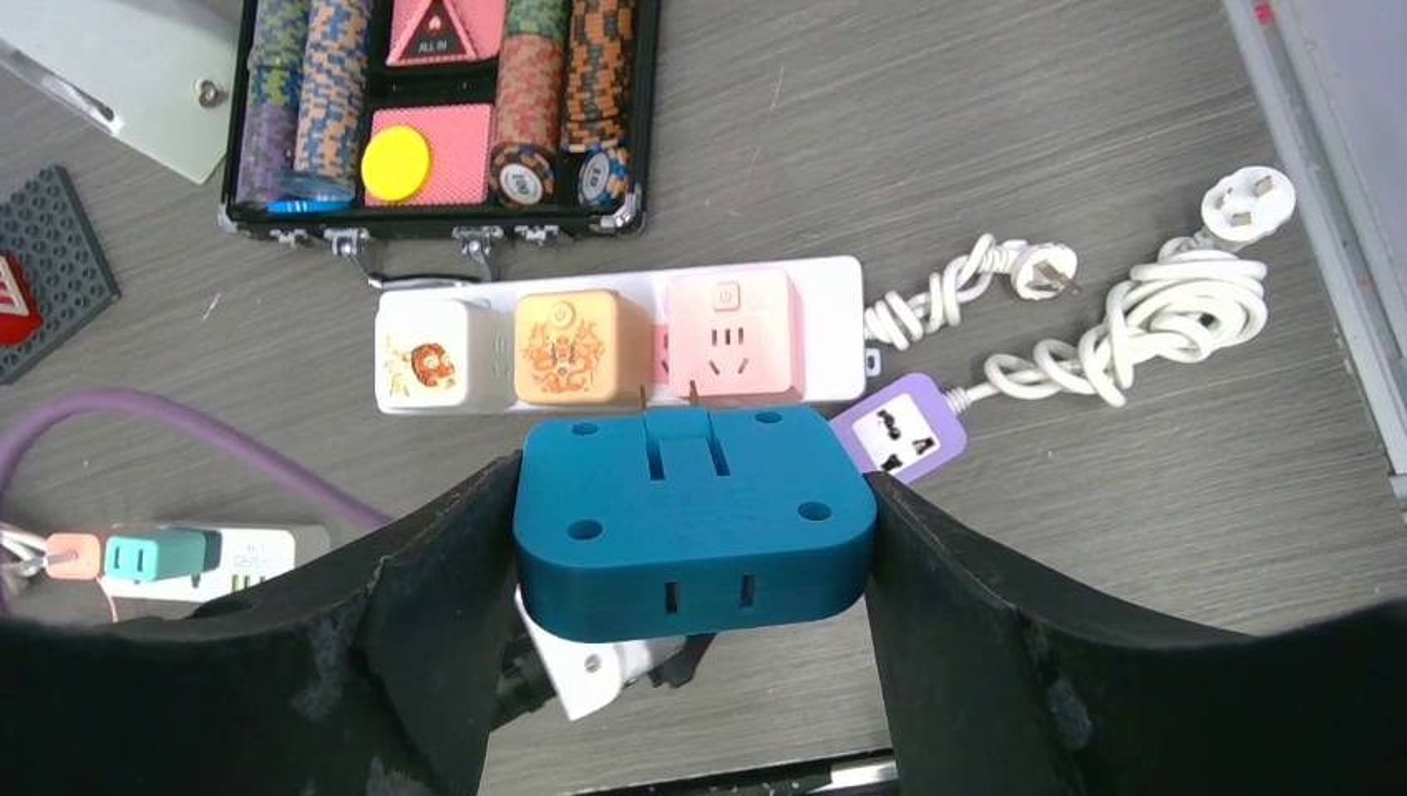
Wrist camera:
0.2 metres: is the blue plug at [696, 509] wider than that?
no
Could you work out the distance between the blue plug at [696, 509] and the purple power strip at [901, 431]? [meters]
0.269 metres
